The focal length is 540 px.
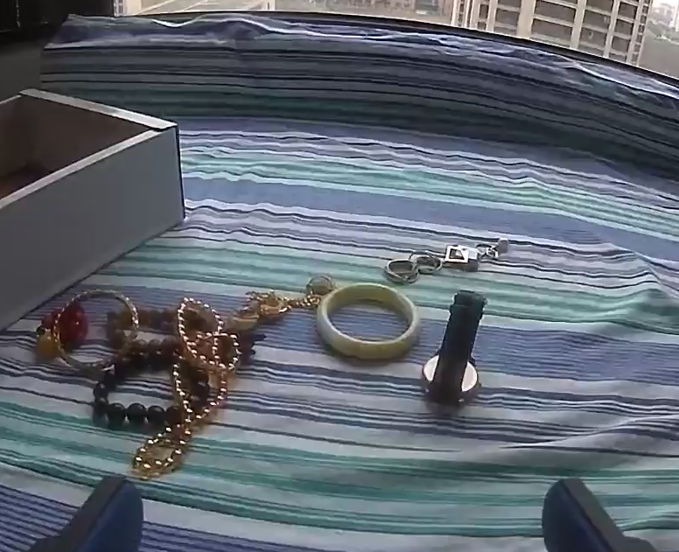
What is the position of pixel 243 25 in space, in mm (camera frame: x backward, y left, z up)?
(-746, 144, 382)

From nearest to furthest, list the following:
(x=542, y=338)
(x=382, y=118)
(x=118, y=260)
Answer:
(x=542, y=338) → (x=118, y=260) → (x=382, y=118)

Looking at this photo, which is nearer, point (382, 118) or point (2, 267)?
point (2, 267)

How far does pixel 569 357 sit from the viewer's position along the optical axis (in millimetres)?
388

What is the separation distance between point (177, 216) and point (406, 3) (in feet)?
1.964

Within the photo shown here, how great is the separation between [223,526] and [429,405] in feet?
0.508

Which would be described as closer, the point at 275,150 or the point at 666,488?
the point at 666,488

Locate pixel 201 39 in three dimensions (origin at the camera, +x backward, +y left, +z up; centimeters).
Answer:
(-73.8, 20.5, 35.9)

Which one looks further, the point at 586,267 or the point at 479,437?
the point at 586,267

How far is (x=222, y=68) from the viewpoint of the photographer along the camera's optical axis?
0.745 m

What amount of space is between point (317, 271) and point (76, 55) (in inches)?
24.18

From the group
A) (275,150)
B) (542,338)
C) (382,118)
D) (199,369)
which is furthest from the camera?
(382,118)

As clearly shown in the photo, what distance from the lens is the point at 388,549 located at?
0.258 m

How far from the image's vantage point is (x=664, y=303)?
44.5 centimetres

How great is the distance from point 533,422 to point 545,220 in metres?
0.299

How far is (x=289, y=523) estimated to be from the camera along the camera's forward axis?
0.267 meters

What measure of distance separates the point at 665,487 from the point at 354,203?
398mm

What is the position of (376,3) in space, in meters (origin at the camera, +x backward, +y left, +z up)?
(-0.847, -0.063, 0.475)

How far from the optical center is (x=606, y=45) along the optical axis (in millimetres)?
826

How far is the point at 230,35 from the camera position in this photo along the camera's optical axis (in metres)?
0.741

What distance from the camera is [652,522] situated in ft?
0.879

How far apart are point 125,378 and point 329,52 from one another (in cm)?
56.5

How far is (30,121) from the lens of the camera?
588mm
